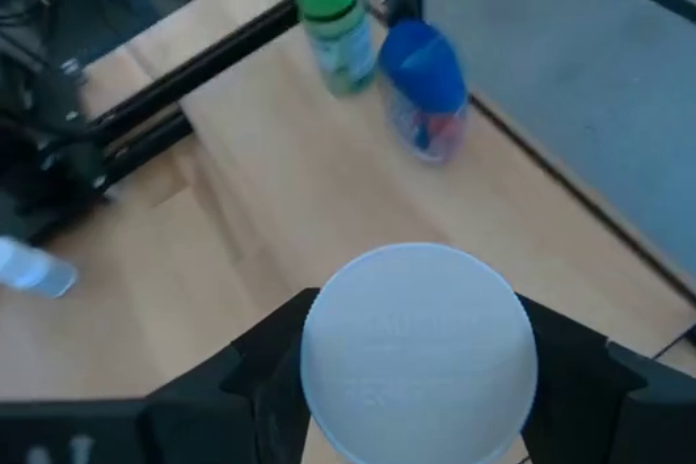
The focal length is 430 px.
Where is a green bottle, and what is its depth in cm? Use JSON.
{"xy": [336, 24], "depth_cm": 29.5}
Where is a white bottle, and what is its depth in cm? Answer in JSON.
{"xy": [13, 264], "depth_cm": 34.6}
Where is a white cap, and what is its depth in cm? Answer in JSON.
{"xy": [417, 354], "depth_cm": 7.8}
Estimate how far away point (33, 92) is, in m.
0.404
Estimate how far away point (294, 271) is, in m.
0.310
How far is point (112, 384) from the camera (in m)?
0.347
